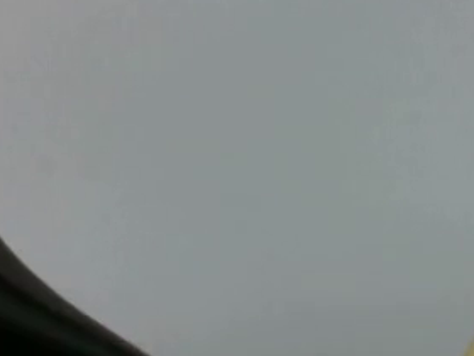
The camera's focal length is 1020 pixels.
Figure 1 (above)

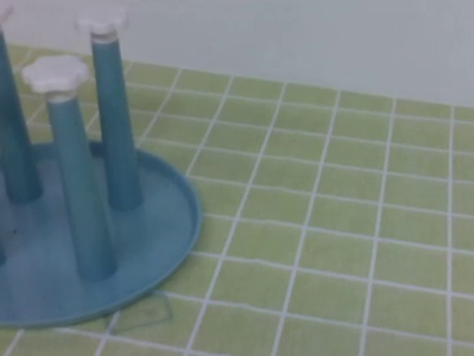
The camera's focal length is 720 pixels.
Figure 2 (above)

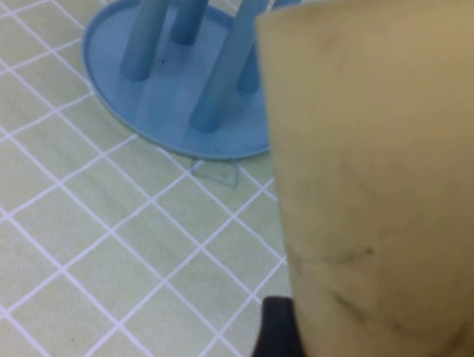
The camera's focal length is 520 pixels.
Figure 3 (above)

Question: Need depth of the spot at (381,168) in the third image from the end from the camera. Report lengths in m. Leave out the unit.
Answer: 0.474

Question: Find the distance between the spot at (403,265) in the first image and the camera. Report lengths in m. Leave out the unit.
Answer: 0.492

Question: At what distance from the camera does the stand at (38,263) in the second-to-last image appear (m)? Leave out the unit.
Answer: 0.421

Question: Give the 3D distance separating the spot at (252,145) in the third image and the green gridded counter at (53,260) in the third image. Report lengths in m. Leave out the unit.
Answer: 0.170

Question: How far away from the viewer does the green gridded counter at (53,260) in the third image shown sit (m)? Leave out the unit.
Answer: 0.296

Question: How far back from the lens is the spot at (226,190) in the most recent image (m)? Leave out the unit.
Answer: 0.368

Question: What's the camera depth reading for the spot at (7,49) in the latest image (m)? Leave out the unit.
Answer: 0.366

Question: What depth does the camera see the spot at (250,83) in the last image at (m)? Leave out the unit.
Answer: 0.425

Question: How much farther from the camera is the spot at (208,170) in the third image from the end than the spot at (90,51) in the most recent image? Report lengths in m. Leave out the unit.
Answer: 0.138

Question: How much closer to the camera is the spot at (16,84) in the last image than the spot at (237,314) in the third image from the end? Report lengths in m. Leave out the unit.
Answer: 0.209

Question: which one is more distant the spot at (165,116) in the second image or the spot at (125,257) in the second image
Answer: spot at (165,116) in the second image

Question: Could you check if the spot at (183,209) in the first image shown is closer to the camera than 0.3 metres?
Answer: No

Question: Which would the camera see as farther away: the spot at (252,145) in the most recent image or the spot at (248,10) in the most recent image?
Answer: spot at (252,145) in the most recent image

